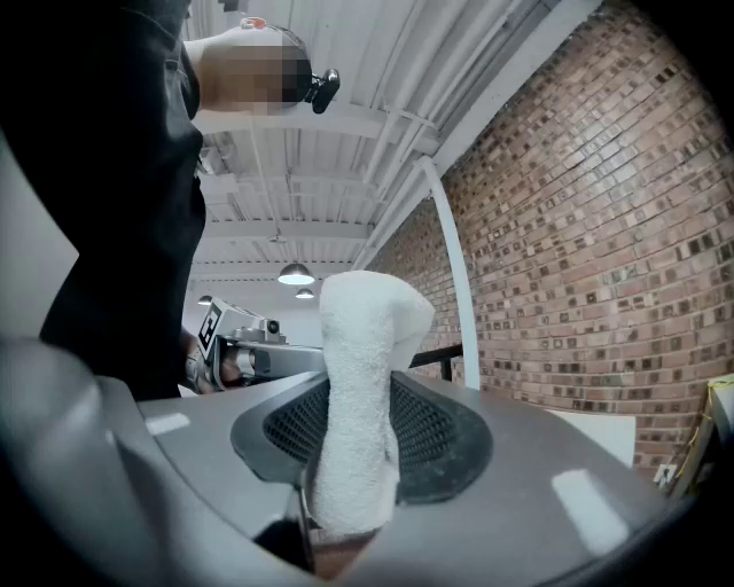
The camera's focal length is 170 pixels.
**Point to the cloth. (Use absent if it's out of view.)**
357,391

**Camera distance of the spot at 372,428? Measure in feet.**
Depth: 0.3 ft.

